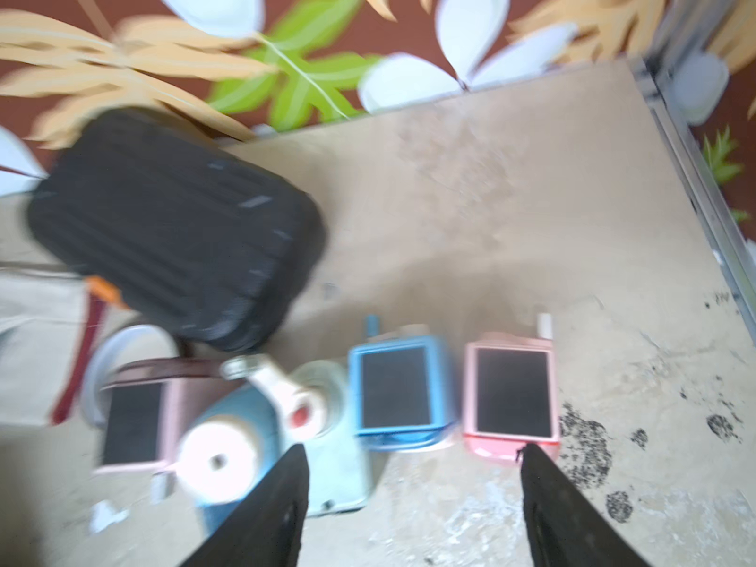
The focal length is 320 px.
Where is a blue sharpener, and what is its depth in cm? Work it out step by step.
Location: (403, 392)
Edges: (353, 402), (453, 386)
Apparent span = √((453 - 353)² + (402 - 386)²) = 101 px
True span ≈ 5.9 cm
Distance from the camera = focal length · true span / apparent span = 320 · 5.9 / 101 = 18.7 cm
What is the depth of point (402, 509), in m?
0.242
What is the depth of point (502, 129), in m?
0.329
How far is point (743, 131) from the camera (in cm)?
30.3
